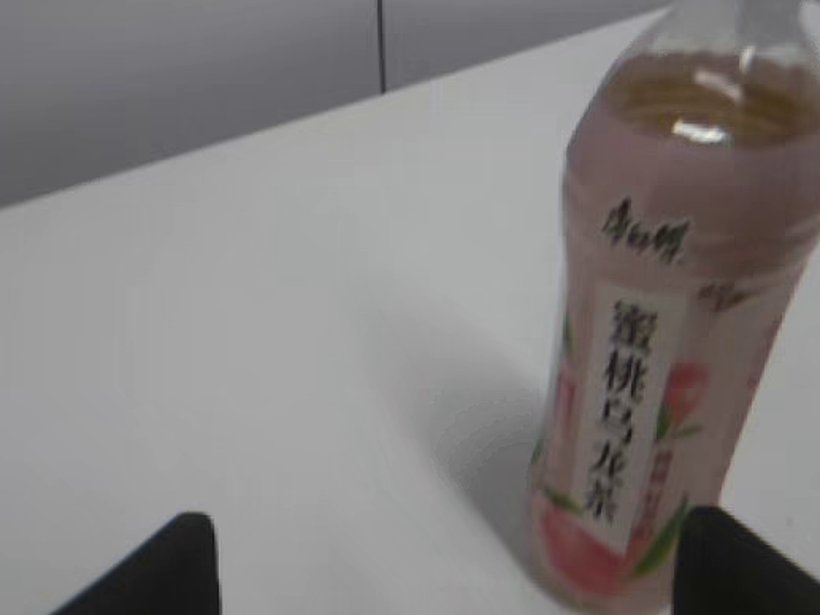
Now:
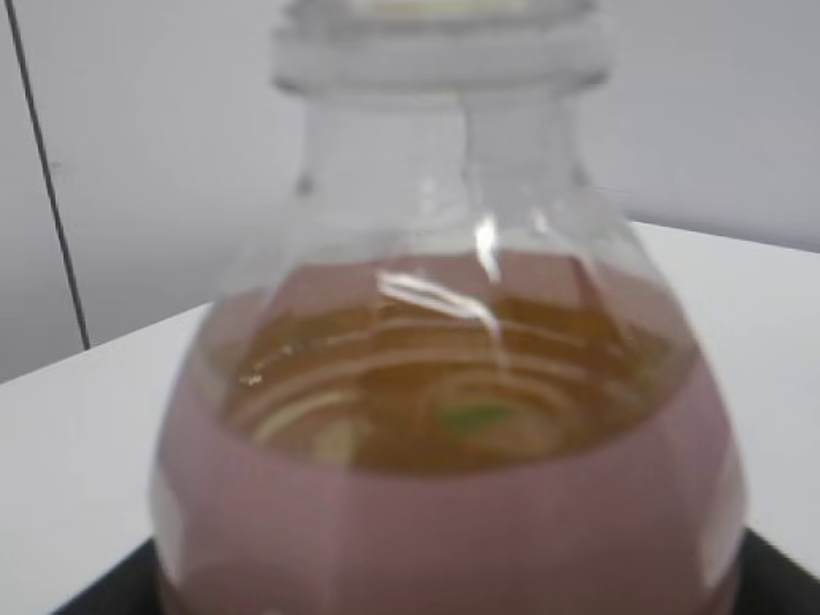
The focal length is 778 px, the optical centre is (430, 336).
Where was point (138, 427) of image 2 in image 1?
[432, 163]
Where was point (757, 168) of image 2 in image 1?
out of view
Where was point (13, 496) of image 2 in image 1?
[351, 197]
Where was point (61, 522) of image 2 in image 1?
[384, 218]
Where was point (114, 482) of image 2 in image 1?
[418, 199]
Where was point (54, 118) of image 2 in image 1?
out of view
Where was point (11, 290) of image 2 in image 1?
[336, 42]
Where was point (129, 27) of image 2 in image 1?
out of view
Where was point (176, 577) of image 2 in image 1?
on the gripper
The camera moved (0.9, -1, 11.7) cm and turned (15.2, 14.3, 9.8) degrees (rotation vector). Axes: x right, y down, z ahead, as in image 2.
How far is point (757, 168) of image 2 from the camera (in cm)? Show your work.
Same point in image 1: out of view, so can't triangulate
Depth: about 61.1 cm
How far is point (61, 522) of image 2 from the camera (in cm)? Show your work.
Same point in image 1: (384, 218)
Lens distortion: small
Corrected for the turn = (384, 218) rotated by (-15.2, -14.3, -9.8) degrees = (180, 452)
Parallax in x = 180 - 61 = 119 px
Pixels from centre = 180 - 430 = -250 px
Depth = (focal length * move right - pixels from centre * move ahead) / parallax = (778 * 0.9 - (-250) * 11.7) / 119 = (700.2 - (-2925)) / 119 = 3625.2 / 119 = 30.5 cm
